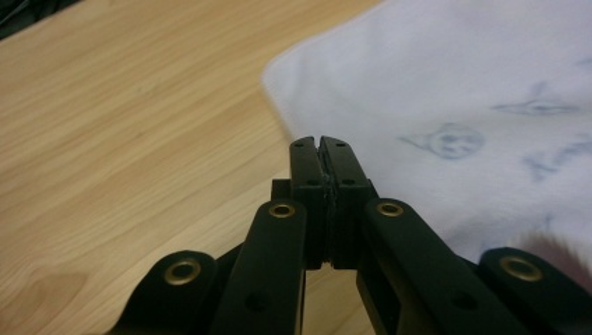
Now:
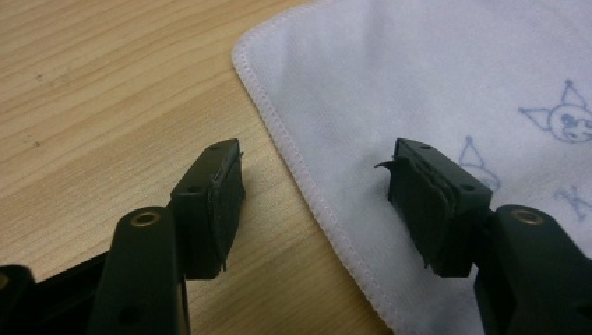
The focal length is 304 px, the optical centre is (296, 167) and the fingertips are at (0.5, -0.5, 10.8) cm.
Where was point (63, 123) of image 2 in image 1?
[156, 120]
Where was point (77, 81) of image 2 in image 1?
[163, 91]
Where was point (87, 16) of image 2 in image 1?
[168, 45]
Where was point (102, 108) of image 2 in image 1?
[181, 108]
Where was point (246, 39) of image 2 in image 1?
[270, 65]
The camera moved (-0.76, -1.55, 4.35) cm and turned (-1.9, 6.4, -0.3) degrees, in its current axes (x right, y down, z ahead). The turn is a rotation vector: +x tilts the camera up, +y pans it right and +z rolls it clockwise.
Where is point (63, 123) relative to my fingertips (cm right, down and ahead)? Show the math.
In image 1: (156, 120)
Lens distortion: small
Without the rotation = (156, 120) rotated by (1.9, -6.4, 0.3) degrees = (112, 106)
Disparity in x = 112 - 63 = 49 px
Pixels from centre = 112 - 296 = -184 px
Depth = (focal length * move right - pixels from centre * move ahead) / disparity = (304 * (-0.76) - (-184) * 4.35) / 49 = (-231.04 - (-800.4)) / 49 = 569.36 / 49 = 11.6 cm
Right of the camera = (x - centre x) * depth / focal length = (63 - 296) * 11.6 / 304 = -8.9 cm
Down from the camera = (y - centre y) * depth / focal length = (123 - 167) * 11.6 / 304 = -1.7 cm
From the fingertips = (right, down, depth) - fingertips = (-8.9, -1.7, 11.6) - (0.5, -0.5, 10.8) = (-9.4, -1.2, 0.8) cm
Would closing now pinch that exact spot? no
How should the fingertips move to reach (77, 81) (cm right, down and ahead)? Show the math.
In image 1: (163, 91)
Lens distortion: small
Without the rotation = (163, 91) rotated by (1.9, -6.4, 0.3) degrees = (119, 75)
Disparity in x = 119 - 77 = 42 px
Pixels from centre = 119 - 296 = -177 px
Depth = (focal length * move right - pixels from centre * move ahead) / disparity = (304 * (-0.76) - (-177) * 4.35) / 42 = (-231.04 - (-769.95)) / 42 = 538.91 / 42 = 12.8 cm
Right of the camera = (x - centre x) * depth / focal length = (77 - 296) * 12.8 / 304 = -9.2 cm
Down from the camera = (y - centre y) * depth / focal length = (81 - 167) * 12.8 / 304 = -3.6 cm
From the fingertips = (right, down, depth) - fingertips = (-9.2, -3.6, 12.8) - (0.5, -0.5, 10.8) = (-9.7, -3.1, 2.0) cm
Would closing now pinch that exact spot? no
